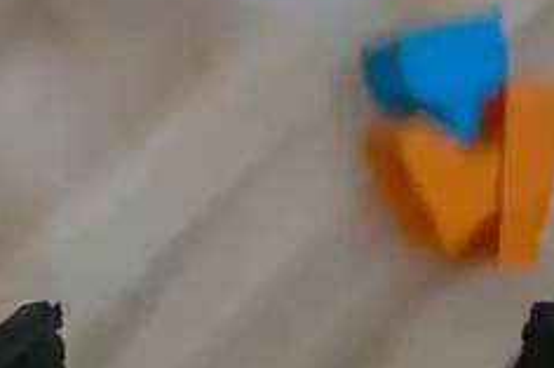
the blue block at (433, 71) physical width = 6.5 cm
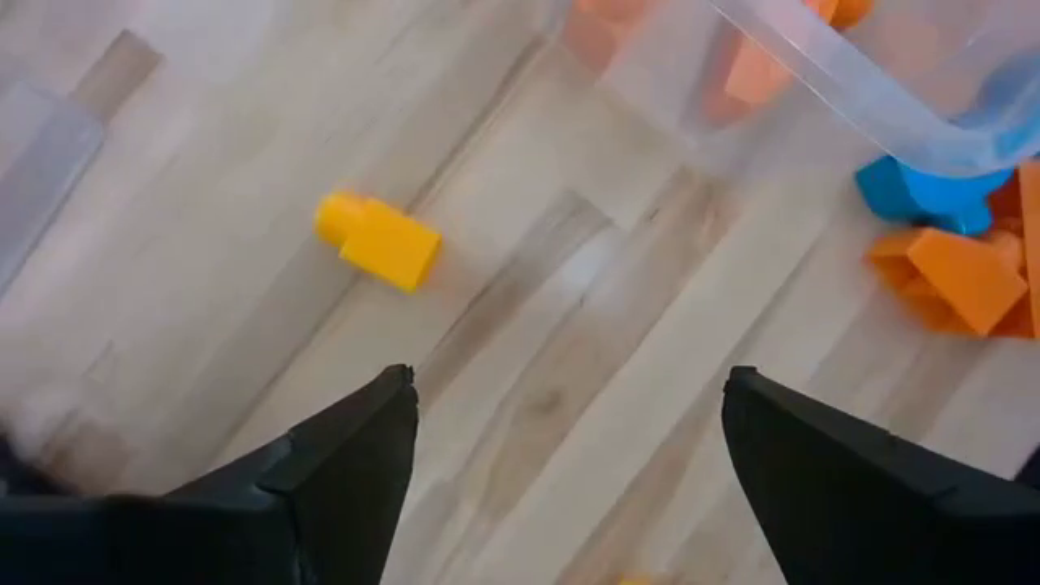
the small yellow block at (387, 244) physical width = 3.2 cm
